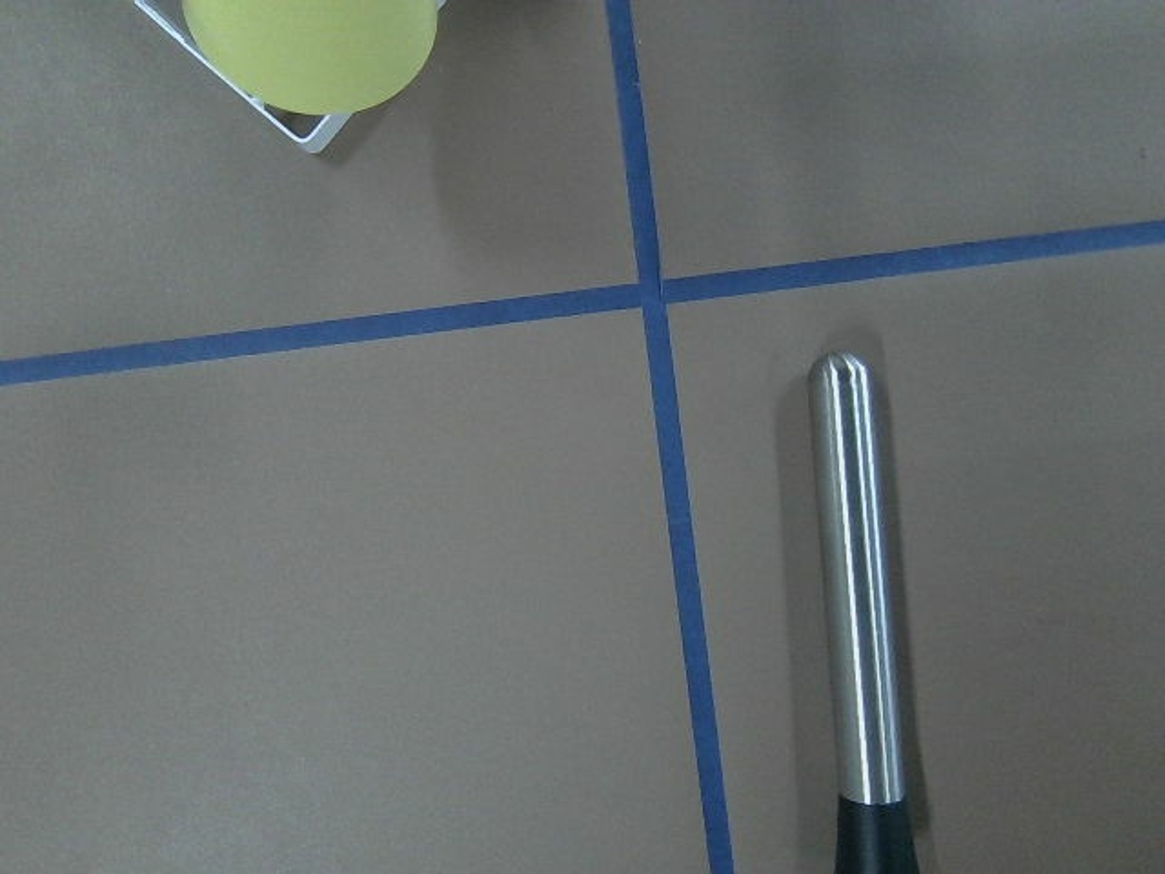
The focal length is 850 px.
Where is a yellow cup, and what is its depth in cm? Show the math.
Location: (310, 55)
Edge pixels: (208, 57), (426, 57)
Apparent size = 426 - 208 = 218 px
Real size: about 6.3 cm
Distance from the camera = focal length * real size / apparent size = 850 * 6.3 / 218 = 24.6 cm
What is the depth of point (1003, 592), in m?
0.35
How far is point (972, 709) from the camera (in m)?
0.35
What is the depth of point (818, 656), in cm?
34.7
